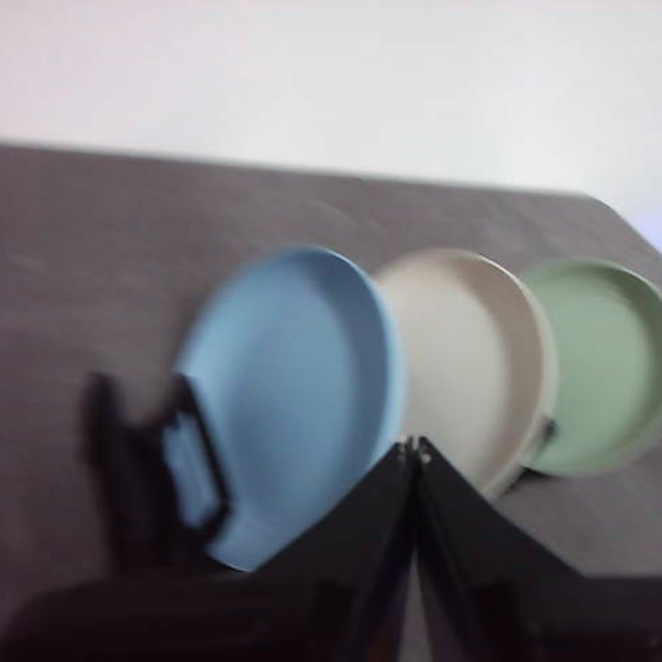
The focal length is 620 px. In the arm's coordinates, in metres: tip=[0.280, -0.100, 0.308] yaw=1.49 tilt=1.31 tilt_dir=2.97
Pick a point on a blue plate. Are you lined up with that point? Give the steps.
Blue plate: at (290, 359)
Where the gripper would land if lowered straight down: below the picture
Offset right in the picture ≈ -0.023 m
Offset up in the picture ≈ 0.234 m
Picture right, in the arm's axes = (cos(yaw), sin(yaw)) = (cos(1.49), sin(1.49)) = (0.081, 0.997)
Picture up, in the arm's axes = (-sin(yaw), cos(yaw)) = (-0.997, 0.081)
Move = offset right · picture right + offset up · picture up = -0.023 · (0.081, 0.997) + 0.234 · (-0.997, 0.081) = (-0.235, -0.004) m
Goal = tip + move = (0.280, -0.100) + (-0.235, -0.004) = (0.045, -0.104) m
Distance to move = √((-0.235)² + (-0.004)²) = 0.235 m
Lined up (within 0.02 m)? 0.235 ≥ 0.02, so no
